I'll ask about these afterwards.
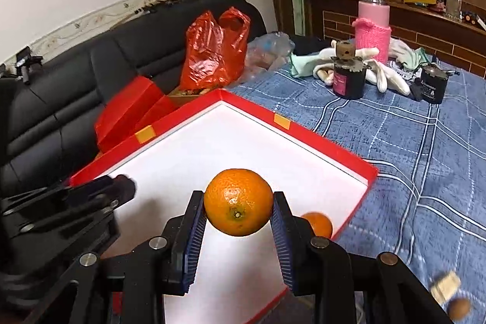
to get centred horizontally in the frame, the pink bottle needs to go left.
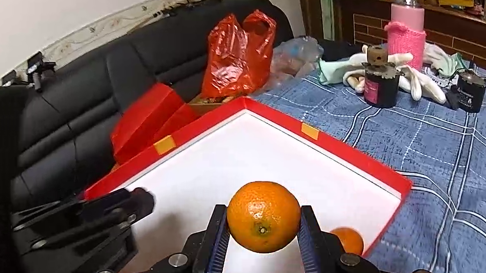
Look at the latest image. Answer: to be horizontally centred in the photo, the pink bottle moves left.
